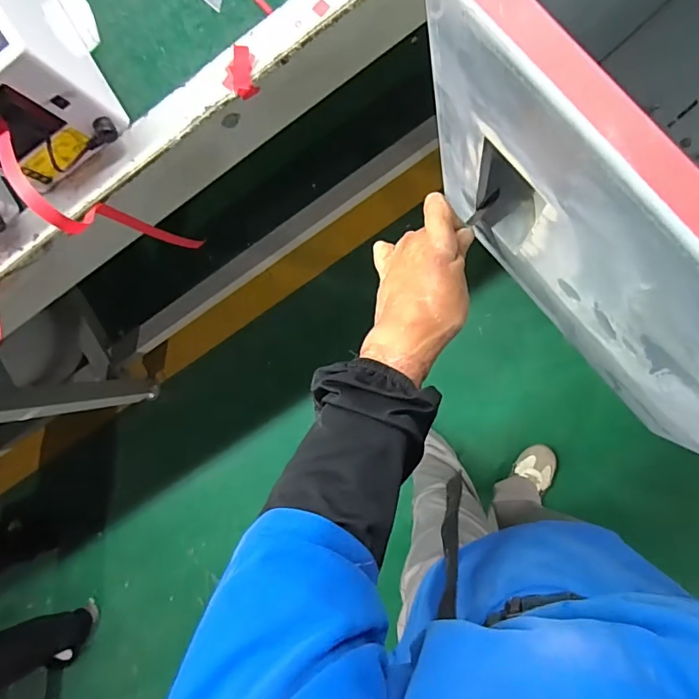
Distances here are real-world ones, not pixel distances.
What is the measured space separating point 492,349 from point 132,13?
89.6 cm

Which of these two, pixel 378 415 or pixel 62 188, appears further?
pixel 62 188

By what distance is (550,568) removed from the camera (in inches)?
16.57

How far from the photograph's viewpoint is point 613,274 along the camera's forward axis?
0.24 meters

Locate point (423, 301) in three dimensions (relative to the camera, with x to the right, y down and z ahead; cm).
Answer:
(5.5, -3.5, 34.8)

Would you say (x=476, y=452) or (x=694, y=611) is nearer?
(x=694, y=611)

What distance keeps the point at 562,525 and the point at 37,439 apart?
1381mm

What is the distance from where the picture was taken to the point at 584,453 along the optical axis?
1074 millimetres

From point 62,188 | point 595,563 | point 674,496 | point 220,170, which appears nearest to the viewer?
point 595,563

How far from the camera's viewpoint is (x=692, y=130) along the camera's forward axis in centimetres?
42.7

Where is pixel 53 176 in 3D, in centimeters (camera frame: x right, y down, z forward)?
(-32.2, -18.9, 55.2)

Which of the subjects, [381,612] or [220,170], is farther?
[220,170]

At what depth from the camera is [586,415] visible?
1066 mm

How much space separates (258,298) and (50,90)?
84.8 centimetres

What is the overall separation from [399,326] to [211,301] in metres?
1.01

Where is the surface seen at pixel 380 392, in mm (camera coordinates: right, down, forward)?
(22, 29, 315)

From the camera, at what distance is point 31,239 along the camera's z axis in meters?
0.57

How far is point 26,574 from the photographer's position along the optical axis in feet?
4.43

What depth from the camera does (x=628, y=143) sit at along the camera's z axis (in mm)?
167

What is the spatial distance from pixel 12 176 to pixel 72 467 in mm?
1110

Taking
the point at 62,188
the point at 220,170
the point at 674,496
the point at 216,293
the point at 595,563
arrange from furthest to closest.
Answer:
1. the point at 216,293
2. the point at 674,496
3. the point at 220,170
4. the point at 62,188
5. the point at 595,563

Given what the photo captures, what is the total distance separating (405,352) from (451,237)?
0.339ft

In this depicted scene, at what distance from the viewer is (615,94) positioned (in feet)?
0.55
